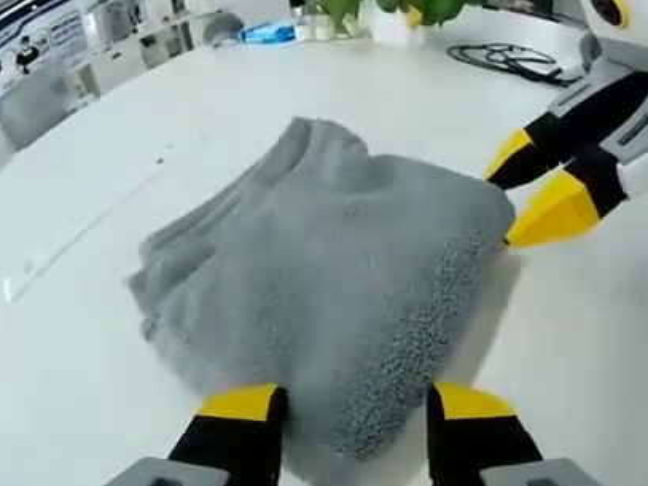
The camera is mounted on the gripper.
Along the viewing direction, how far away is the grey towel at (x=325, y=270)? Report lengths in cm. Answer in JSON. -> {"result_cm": 16.4}
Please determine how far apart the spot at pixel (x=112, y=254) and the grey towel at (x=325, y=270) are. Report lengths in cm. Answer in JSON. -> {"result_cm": 21.1}
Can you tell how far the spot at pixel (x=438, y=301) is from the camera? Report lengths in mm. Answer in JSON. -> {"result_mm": 141}
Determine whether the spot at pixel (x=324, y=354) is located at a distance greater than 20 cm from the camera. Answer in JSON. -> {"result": false}
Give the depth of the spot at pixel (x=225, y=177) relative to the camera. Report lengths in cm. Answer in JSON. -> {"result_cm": 30.8}
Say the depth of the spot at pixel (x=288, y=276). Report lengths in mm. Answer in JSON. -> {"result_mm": 166}
